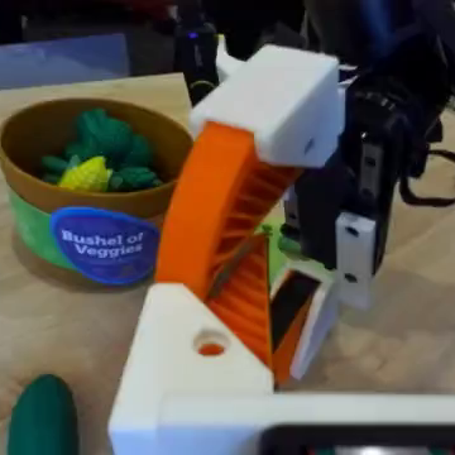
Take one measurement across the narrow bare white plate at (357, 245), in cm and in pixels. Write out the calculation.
True size ≈ 2.0 cm
Opposite edges: (337, 259), (373, 261)
Size in pixels = sqrt((373 - 337)^2 + (261 - 259)^2) = 36 px
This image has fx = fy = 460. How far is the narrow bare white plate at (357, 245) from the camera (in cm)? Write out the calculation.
Distance from the camera = focal length * true size / size in pixels = 460 * 2.0 / 36 = 25.6 cm
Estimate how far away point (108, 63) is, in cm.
165.8
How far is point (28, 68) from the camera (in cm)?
142.7
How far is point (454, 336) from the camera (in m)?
0.41
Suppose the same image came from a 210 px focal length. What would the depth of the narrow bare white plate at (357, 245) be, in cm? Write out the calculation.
Distance from the camera = focal length * true size / size in pixels = 210 * 2.0 / 36 = 11.7 cm
